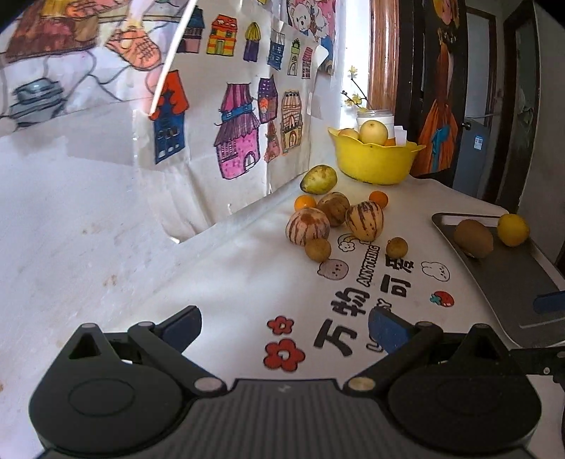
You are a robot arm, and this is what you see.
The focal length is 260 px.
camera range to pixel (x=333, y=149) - 59.3 centimetres
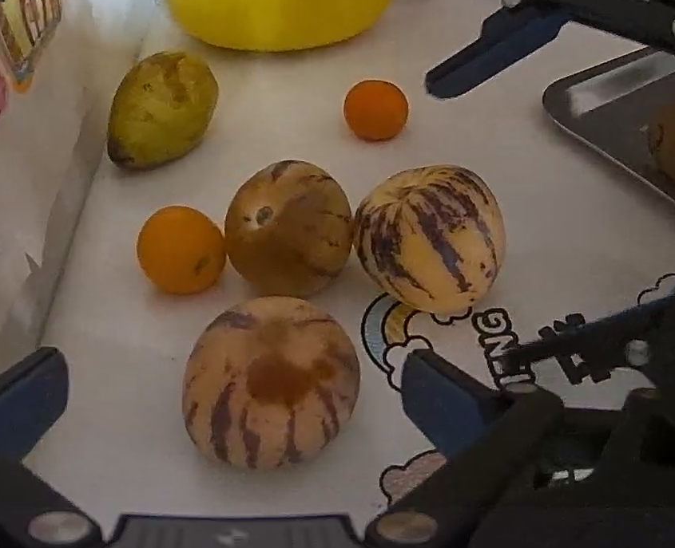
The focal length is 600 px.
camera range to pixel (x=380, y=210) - 19.5 centimetres
